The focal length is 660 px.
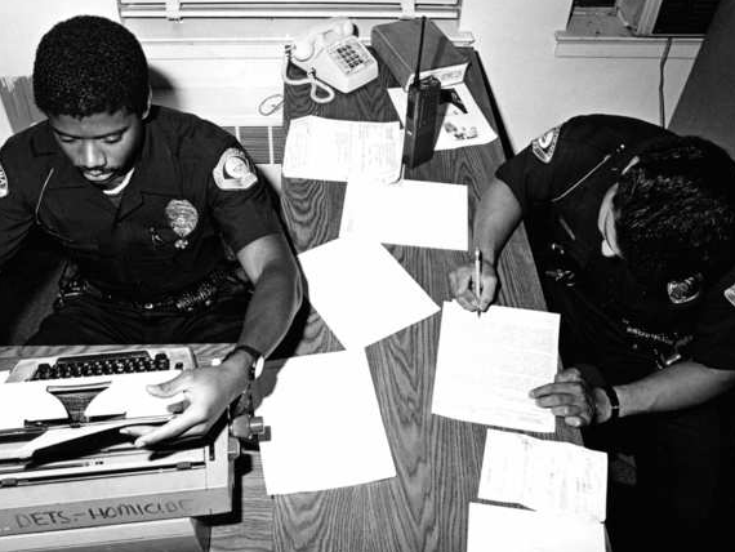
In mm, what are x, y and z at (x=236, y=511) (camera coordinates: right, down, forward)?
(-227, 408, 1124)

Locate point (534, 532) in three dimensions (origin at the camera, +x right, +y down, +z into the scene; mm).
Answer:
(280, 429, 1095)

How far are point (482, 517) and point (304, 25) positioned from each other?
1790 millimetres

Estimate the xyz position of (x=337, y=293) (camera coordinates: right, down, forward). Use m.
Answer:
(-0.07, 0.04, 1.42)

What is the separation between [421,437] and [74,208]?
0.91 m

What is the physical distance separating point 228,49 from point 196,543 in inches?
67.8

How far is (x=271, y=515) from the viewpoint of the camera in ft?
3.69

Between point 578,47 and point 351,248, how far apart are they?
1.37m

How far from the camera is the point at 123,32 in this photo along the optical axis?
128 cm

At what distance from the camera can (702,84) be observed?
7.70 ft

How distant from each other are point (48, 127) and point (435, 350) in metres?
0.97

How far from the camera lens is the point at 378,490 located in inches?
44.3

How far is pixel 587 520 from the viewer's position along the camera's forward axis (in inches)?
43.8

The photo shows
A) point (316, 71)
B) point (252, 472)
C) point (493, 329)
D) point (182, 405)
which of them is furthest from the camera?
point (316, 71)

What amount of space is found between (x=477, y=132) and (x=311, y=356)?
89 cm

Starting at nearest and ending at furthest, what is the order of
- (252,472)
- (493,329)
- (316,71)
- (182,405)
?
(182,405)
(252,472)
(493,329)
(316,71)

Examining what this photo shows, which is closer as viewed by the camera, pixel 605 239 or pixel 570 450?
pixel 570 450

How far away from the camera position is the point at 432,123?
5.51 ft

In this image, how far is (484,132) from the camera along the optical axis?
1858 mm

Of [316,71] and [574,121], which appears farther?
[316,71]

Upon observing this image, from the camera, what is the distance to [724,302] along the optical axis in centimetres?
135

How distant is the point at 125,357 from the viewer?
3.71 feet

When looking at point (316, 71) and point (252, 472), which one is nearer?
point (252, 472)
